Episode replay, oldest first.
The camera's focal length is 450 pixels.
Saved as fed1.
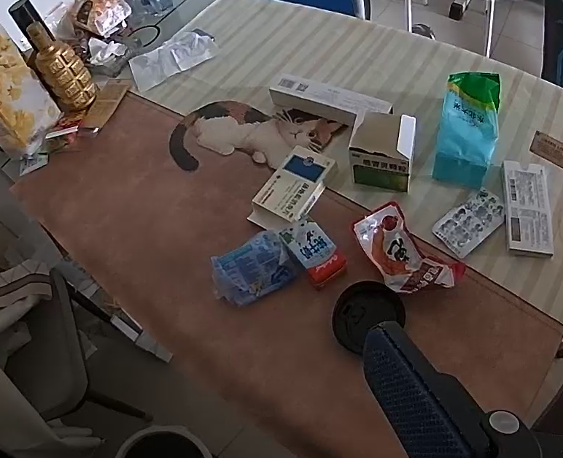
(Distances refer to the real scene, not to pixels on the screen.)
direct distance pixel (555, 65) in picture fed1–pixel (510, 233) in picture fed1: 125 centimeters
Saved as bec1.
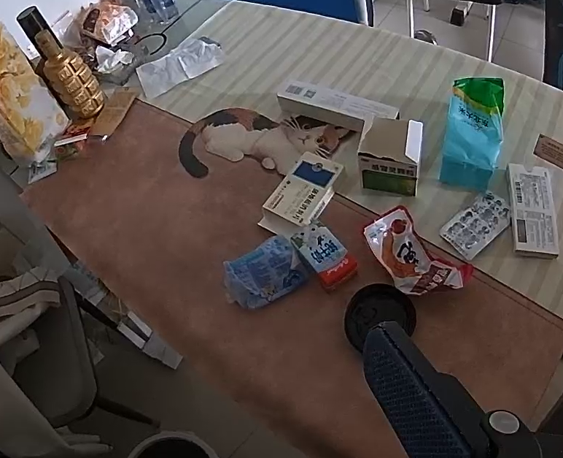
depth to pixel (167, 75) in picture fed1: 82 centimeters
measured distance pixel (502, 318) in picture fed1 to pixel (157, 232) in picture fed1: 48 centimeters
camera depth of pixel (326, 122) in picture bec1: 69 centimeters
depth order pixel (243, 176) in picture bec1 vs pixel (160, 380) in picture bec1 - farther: pixel (160, 380) in picture bec1
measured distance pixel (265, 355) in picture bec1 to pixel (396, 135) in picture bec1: 32 centimeters
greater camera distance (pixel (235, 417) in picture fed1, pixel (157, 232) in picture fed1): pixel (235, 417) in picture fed1
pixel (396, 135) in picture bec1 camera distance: 57 centimeters
